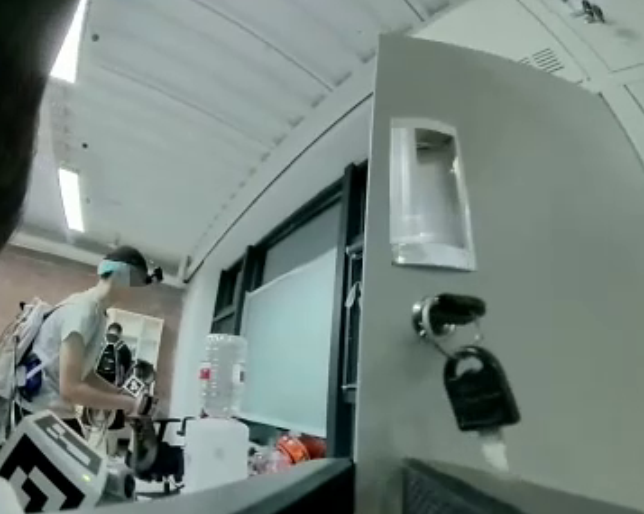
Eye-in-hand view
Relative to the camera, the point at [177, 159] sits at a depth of 2.38 meters.
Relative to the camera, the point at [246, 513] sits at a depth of 0.05 meters.
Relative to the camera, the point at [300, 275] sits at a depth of 2.18 meters.
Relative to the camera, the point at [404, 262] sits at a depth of 0.11 meters.
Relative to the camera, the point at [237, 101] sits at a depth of 1.92 meters.
